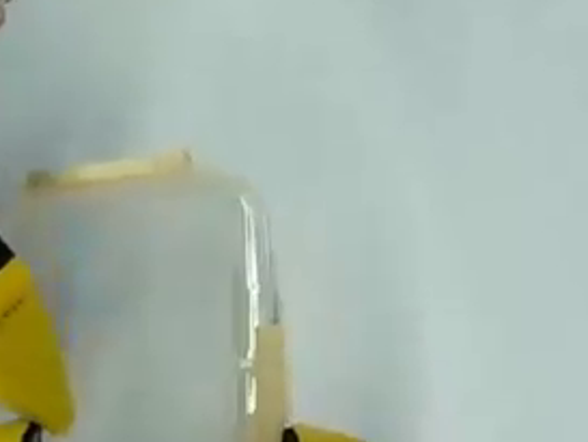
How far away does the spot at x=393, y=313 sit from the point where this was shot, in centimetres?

19.9 cm

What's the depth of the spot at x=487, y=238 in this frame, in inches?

8.4 in

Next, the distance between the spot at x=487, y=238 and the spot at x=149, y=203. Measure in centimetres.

17.5 cm

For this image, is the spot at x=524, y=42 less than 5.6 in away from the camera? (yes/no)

no

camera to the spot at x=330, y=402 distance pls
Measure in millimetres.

183 mm

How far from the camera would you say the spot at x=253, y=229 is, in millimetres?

218 mm

